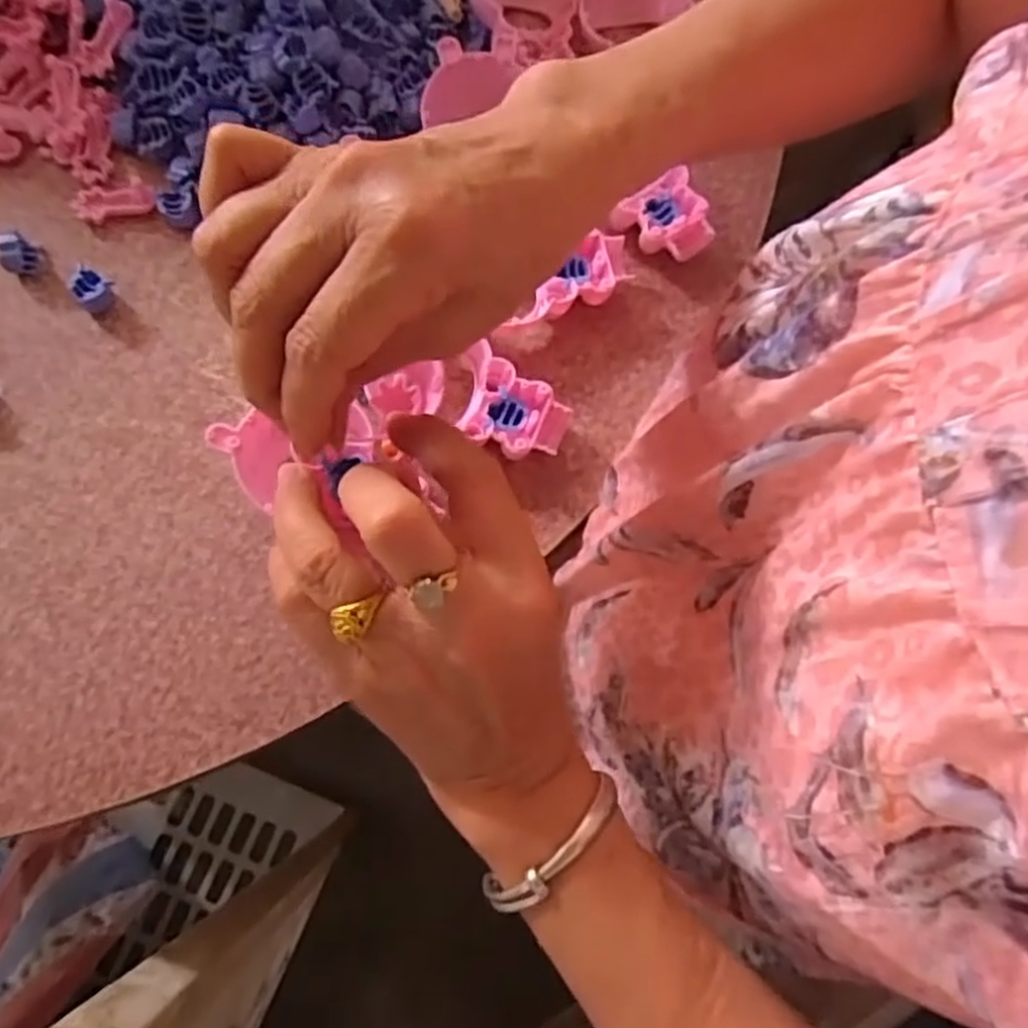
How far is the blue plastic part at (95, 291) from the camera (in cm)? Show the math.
Edge pixels: (71, 273), (113, 307)
Physical size ~ 2.6 cm
Size in the image = sqrt((113 - 71)**2 + (307 - 273)**2) = 54 px
Focal length ~ 770 px
Depth = focal length * physical size / size in the image = 770 * 2.6 / 54 = 37.1 cm
